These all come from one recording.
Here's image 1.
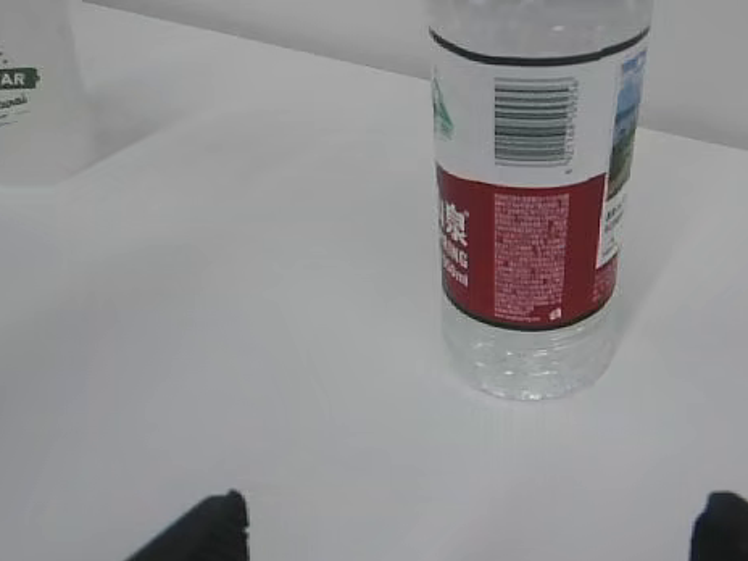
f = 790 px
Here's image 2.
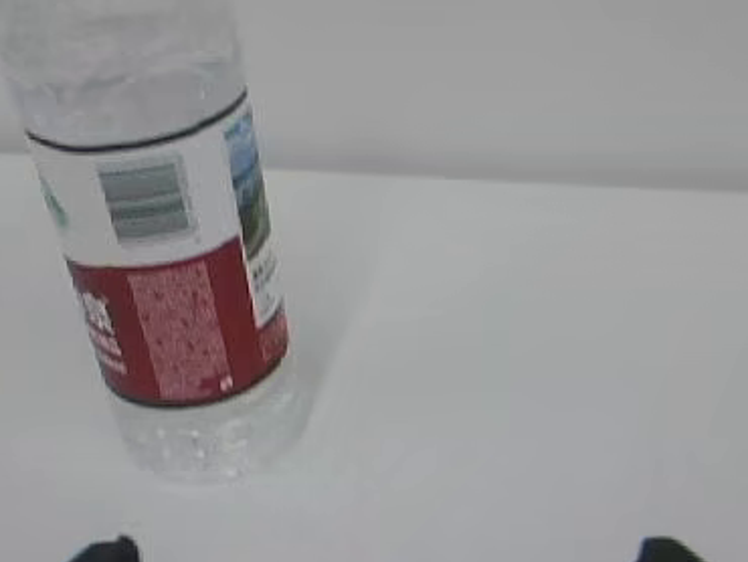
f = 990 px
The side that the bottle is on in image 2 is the left.
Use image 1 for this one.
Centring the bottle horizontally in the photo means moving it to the left.
